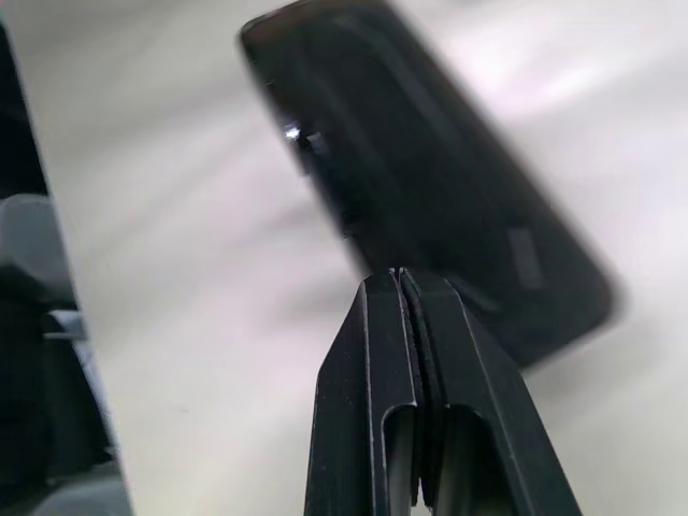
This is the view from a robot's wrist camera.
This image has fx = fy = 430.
In this image, the depth of the spot at column 431, row 340 is roughly 7cm.
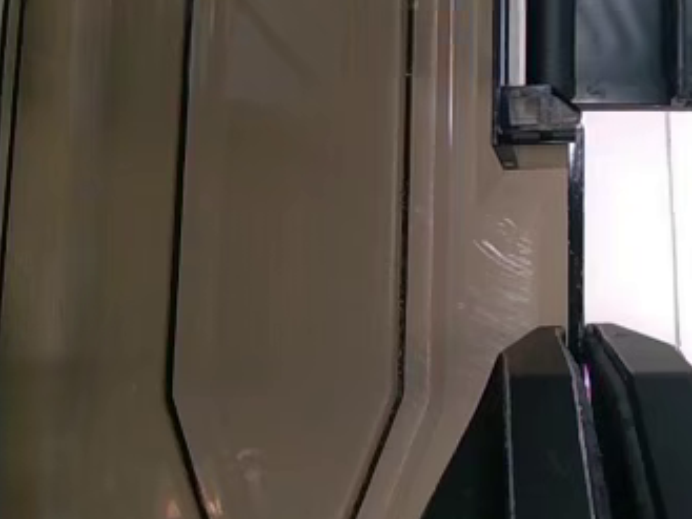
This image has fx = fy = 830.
In this image, the depth of the spot at column 686, row 1 is roughly 10cm.
